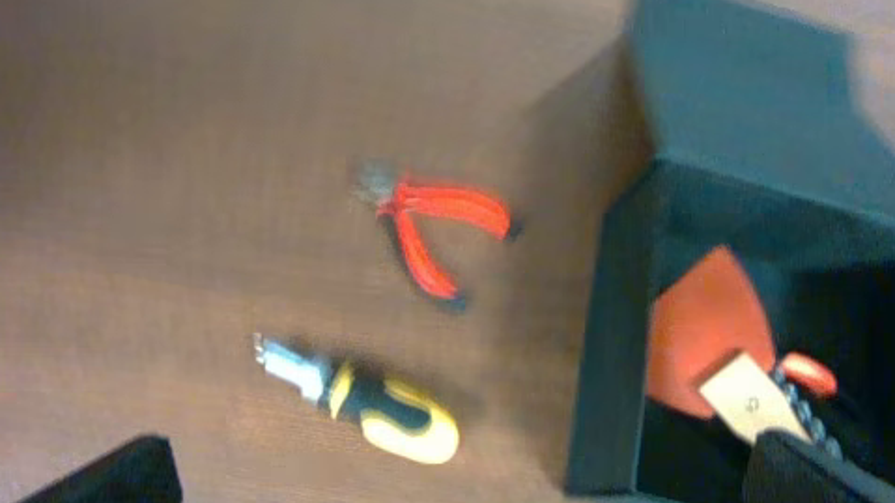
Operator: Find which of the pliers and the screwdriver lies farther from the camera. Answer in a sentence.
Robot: From the camera's viewpoint, the farther of the pliers and the screwdriver is the pliers.
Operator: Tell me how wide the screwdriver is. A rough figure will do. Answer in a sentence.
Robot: The real-world width of the screwdriver is close to 27 millimetres.
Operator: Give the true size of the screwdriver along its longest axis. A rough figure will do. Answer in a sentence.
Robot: Taking its longest dimension, the screwdriver measures about 120 millimetres.
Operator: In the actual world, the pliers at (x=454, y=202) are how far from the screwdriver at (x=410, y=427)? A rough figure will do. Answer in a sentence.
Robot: The actual distance between the pliers at (x=454, y=202) and the screwdriver at (x=410, y=427) is close to 141 millimetres.
